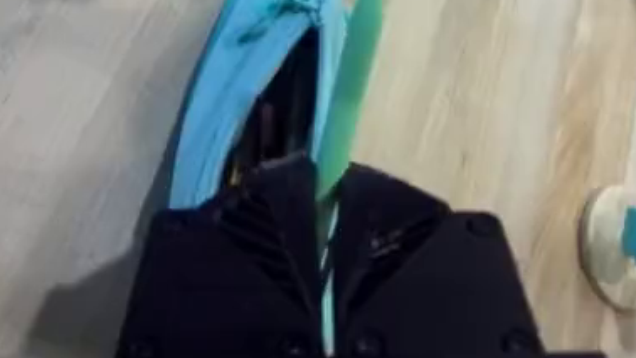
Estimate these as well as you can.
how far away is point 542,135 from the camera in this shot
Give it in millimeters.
~491 mm
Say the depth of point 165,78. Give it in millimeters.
~340 mm
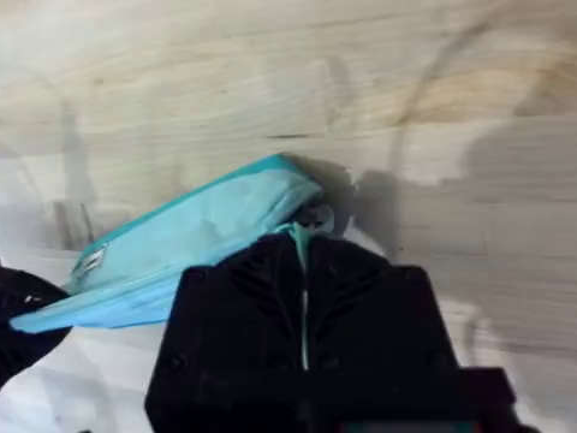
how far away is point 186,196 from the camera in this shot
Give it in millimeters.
~316 mm
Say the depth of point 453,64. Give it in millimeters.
~237 mm
